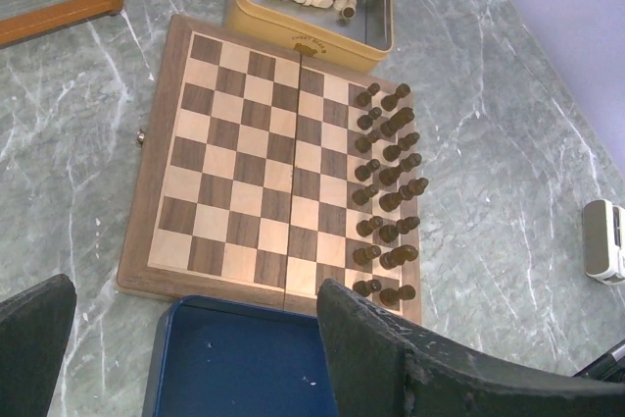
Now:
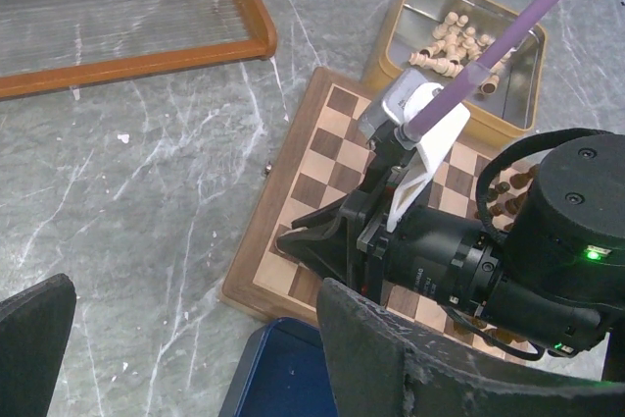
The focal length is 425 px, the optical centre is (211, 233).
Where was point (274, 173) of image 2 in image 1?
[149, 141]
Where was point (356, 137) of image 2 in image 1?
[227, 87]
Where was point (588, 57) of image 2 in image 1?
out of view
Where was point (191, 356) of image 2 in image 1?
[100, 358]
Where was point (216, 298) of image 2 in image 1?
[114, 290]
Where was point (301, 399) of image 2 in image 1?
[223, 369]
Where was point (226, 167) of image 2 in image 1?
[96, 144]
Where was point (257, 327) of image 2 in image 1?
[164, 309]
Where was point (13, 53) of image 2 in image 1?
out of view
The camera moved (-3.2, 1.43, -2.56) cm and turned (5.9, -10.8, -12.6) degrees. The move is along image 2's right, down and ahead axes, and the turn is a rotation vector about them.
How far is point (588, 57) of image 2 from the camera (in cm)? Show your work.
In image 1: out of view, so can't triangulate
Depth by eye ≈ 60.0 cm
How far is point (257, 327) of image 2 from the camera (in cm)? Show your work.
In image 1: (164, 309)
Lens distortion: small
Without the rotation = (164, 309) rotated by (-5.9, 10.8, 12.6) degrees = (223, 351)
Shift in x = 223 - 257 = -34 px
Pixels from centre = 223 - 211 = 12 px
Depth = (focal length * move right - pixels from centre * move ahead) / shift = (425 * (-3.2) - 12 * (-2.56)) / (-34) = (-1360 - (-30.72)) / (-34) = -1329.28 / (-34) = 39.1 cm
